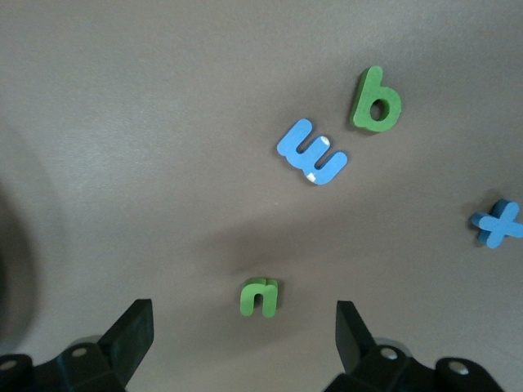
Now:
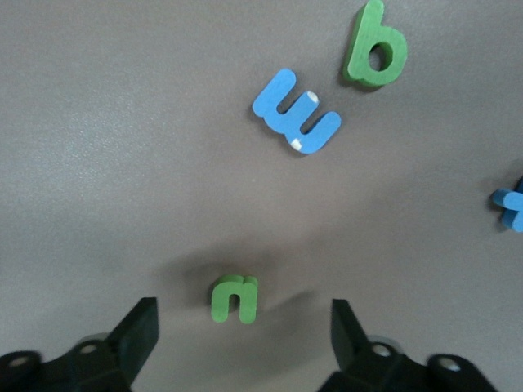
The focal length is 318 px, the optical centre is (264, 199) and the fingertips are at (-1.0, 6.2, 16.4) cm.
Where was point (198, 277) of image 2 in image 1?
[229, 279]
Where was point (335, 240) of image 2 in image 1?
[341, 252]
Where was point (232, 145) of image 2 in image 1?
[259, 176]
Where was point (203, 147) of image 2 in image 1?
[236, 177]
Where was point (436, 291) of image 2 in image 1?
[424, 294]
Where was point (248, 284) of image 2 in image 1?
[269, 286]
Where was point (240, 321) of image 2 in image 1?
[263, 315]
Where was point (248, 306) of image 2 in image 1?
[270, 303]
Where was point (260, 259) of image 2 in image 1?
[280, 266]
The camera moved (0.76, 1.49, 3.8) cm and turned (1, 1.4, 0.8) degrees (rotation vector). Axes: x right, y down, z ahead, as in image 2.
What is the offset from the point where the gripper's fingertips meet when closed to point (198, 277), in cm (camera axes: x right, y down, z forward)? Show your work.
In image 1: (229, 279)
Lens distortion: small
With the camera's turn undone = (229, 279) rotated by (-1, -1.4, -0.8) degrees = (222, 286)
Shift in x = 222 - 198 = 24 px
Pixels from centre = 222 - 264 = -42 px
Depth = (focal length * move right - pixels from centre * move ahead) / shift = (318 * 0.76 - (-42) * 3.8) / 24 = (241.68 - (-159.6)) / 24 = 401.28 / 24 = 16.7 cm
Right of the camera = (x - centre x) * depth / focal length = (198 - 264) * 16.7 / 318 = -3.5 cm
Down from the camera = (y - centre y) * depth / focal length = (277 - 199) * 16.7 / 318 = 4.1 cm
Offset = (right, down, depth) - fingertips = (-3.5, 4.1, 16.7) - (-1.0, 6.2, 16.4) = (-2.5, -2.1, 0.3) cm
Is that point where the fingertips would close? no
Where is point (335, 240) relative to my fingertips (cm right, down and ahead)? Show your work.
In image 1: (341, 252)
Lens distortion: small
With the camera's turn undone = (341, 252) rotated by (-1, -1.4, -0.8) degrees = (334, 256)
Shift in y = 256 - 240 = 16 px
Pixels from centre = 256 - 199 = 57 px
Depth = (focal length * move down - pixels from centre * move ahead) / shift = (318 * 1.49 - 57 * 3.8) / 16 = (473.82 - 216.6) / 16 = 257.22 / 16 = 16.1 cm
Right of the camera = (x - centre x) * depth / focal length = (335 - 264) * 16.1 / 318 = 3.6 cm
Down from the camera = (y - centre y) * depth / focal length = (240 - 199) * 16.1 / 318 = 2.1 cm
Offset = (right, down, depth) - fingertips = (3.6, 2.1, 16.1) - (-1.0, 6.2, 16.4) = (4.6, -4.1, -0.3) cm
Is that point where the fingertips would close? no
